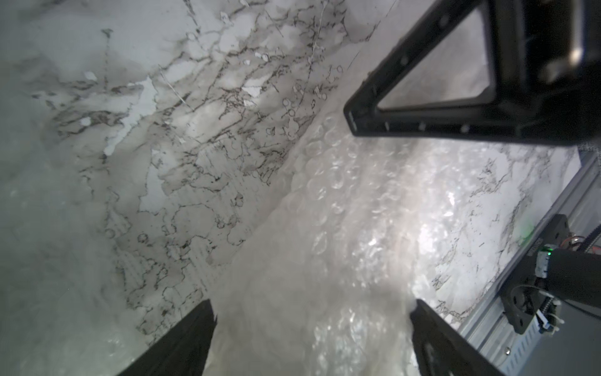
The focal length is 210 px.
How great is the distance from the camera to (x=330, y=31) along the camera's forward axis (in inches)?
6.69

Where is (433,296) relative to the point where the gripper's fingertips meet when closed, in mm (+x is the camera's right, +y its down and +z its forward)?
(136, 55, 129)

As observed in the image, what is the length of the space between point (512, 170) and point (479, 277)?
150 millimetres

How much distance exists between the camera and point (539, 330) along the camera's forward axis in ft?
1.052

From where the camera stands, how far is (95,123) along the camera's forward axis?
0.112 meters

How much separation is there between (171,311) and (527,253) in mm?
436

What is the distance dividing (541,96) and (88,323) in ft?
0.701

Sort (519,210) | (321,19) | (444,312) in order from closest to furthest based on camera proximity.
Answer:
(321,19) < (444,312) < (519,210)

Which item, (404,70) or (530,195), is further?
(530,195)

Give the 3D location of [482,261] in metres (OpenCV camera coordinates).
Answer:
(0.223, 0.083, 0.264)

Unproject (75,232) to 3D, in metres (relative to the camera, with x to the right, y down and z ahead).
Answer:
(-0.119, 0.020, 0.109)

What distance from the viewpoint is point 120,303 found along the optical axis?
11.6 centimetres

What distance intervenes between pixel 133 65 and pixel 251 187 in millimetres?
92

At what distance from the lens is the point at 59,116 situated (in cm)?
10.6

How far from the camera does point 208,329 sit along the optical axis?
0.296 ft

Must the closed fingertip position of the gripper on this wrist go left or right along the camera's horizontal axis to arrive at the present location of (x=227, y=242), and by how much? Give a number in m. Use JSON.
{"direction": "left", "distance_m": 0.052}

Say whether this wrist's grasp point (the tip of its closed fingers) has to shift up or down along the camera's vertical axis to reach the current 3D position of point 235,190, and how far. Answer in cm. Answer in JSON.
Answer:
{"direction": "up", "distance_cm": 5.0}

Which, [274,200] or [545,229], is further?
[545,229]

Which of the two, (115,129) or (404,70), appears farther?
(115,129)

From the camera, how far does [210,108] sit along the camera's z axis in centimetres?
13.4

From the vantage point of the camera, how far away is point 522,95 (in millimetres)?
67

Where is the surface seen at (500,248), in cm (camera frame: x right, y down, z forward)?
(26.1, 7.2, 28.1)

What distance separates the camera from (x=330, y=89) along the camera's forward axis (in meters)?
0.171

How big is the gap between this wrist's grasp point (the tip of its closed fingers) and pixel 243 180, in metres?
0.086

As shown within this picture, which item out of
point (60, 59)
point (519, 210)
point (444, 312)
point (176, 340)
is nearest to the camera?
point (176, 340)

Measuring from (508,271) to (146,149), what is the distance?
427mm

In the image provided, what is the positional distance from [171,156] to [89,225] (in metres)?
0.052
